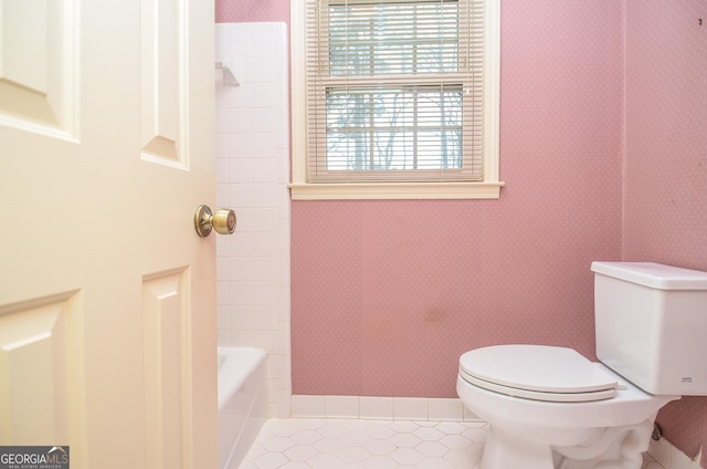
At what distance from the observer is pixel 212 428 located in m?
0.84

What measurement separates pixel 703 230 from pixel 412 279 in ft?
3.30

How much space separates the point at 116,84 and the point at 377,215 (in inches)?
54.1

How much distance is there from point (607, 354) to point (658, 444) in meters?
0.40

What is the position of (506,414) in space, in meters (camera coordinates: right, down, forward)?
(0.44, 0.52, 1.22)

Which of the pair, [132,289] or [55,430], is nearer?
[55,430]

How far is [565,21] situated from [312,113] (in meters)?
1.13

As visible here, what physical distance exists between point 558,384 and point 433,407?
2.50 ft

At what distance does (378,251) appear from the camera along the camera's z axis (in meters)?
1.85

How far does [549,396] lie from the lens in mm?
1177

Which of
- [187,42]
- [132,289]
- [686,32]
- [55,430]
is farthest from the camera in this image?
[686,32]

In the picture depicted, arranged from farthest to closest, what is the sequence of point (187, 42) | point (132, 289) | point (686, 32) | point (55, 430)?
point (686, 32), point (187, 42), point (132, 289), point (55, 430)

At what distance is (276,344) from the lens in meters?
1.88

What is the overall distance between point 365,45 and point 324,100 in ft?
0.97

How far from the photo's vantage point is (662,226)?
1.49 metres

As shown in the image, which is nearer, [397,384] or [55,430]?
[55,430]

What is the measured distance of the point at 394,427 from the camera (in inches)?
70.2

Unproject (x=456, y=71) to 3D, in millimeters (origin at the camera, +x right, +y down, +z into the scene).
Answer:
(446, -704, 1809)

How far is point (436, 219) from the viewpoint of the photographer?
1820mm

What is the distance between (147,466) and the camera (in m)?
0.61

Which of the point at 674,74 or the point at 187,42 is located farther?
the point at 674,74

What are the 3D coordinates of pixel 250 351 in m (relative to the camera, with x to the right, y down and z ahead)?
(-0.46, 0.52, 1.86)

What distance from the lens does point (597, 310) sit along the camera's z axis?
4.94 feet
